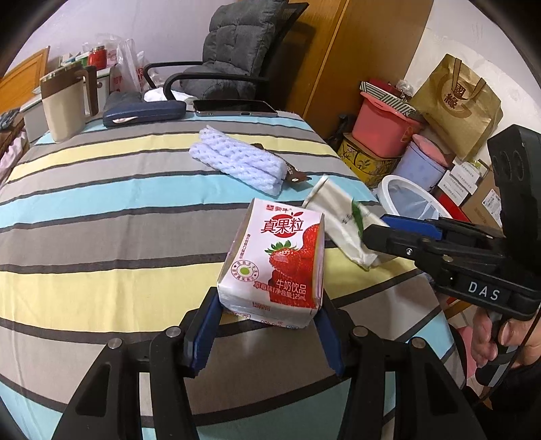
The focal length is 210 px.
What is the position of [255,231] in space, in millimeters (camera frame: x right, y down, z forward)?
(-7, -3, 121)

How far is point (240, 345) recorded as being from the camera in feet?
0.359

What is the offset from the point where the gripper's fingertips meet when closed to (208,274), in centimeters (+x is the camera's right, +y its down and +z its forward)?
(-4.0, -1.0, 0.4)

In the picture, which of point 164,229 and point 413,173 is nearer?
point 164,229

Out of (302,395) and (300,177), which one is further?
(300,177)

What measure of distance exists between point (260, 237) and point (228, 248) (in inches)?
1.67

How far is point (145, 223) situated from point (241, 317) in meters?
0.104

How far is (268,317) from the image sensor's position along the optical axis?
106 mm

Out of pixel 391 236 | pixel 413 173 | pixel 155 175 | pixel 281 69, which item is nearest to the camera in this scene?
pixel 391 236

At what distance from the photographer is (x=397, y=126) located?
0.561 meters

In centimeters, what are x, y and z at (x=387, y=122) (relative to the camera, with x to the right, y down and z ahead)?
(42.9, -41.2, 57.5)

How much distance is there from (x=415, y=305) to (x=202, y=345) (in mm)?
189

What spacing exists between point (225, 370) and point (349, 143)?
2.756 ft

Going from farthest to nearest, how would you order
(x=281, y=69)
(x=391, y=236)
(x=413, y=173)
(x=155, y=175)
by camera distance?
(x=413, y=173) > (x=281, y=69) > (x=155, y=175) > (x=391, y=236)

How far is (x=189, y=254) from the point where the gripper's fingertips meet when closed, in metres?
0.060

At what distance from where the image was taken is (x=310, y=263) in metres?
0.110

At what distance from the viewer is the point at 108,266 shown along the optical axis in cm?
11.4

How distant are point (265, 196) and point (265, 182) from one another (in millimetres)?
15

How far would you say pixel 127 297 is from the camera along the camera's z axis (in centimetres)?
10.7

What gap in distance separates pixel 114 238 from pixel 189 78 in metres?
0.401

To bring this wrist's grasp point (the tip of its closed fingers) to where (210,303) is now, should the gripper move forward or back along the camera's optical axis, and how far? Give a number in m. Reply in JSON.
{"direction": "back", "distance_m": 0.034}

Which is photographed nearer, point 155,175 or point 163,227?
point 163,227

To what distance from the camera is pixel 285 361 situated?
10.8 centimetres

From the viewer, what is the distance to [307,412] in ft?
0.291

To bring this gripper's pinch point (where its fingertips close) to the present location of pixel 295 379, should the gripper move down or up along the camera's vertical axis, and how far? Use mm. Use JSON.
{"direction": "down", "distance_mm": 50}

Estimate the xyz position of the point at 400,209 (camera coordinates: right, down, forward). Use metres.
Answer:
(0.275, -0.058, 0.368)

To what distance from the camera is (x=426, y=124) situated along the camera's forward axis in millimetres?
603
